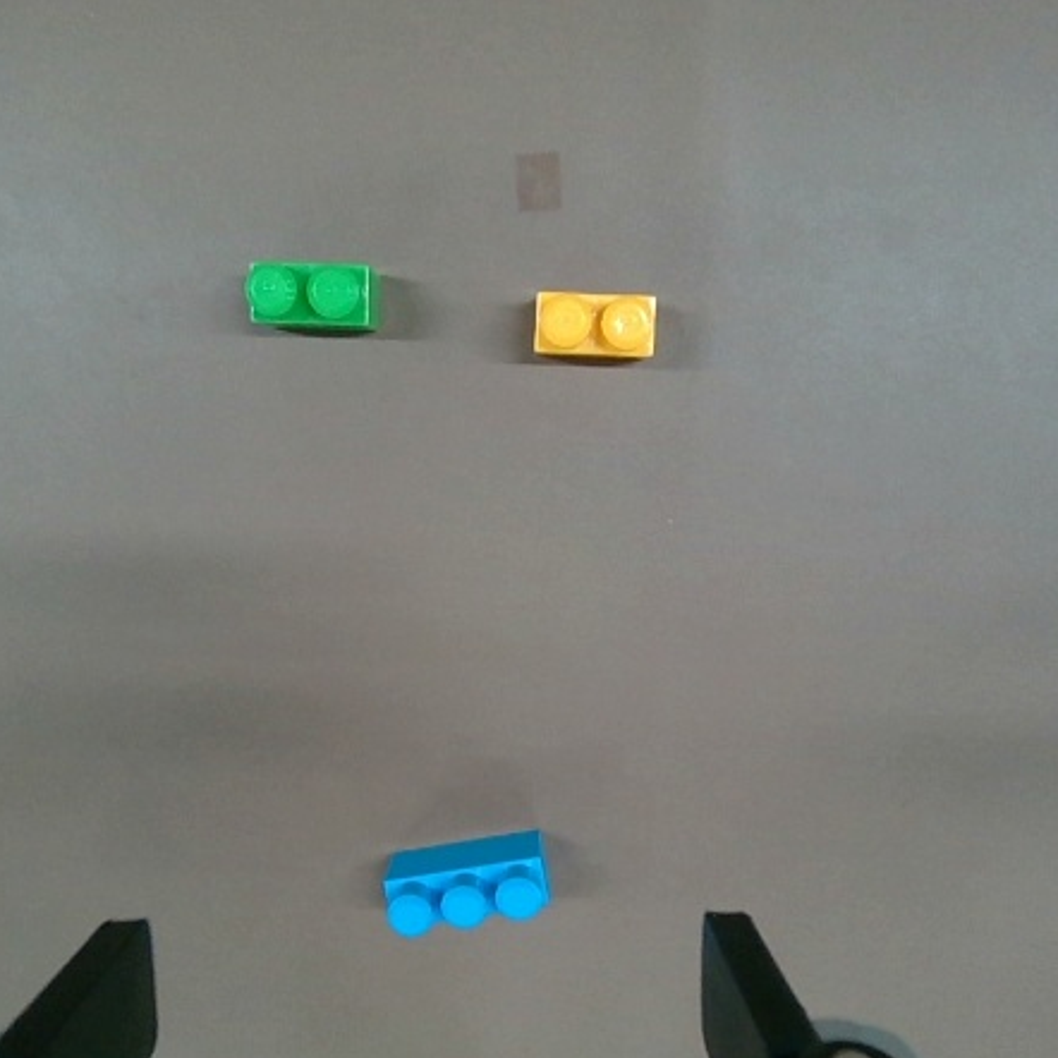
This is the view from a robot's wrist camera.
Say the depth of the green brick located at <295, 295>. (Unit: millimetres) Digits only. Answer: 477
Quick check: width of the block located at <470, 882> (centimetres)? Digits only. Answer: 5.4
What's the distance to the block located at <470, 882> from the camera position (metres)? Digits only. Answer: 0.542
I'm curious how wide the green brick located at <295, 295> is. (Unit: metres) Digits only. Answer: 0.033
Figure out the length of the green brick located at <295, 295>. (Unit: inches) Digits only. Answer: 2.7
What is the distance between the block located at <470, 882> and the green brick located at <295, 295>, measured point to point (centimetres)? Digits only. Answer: 34.1
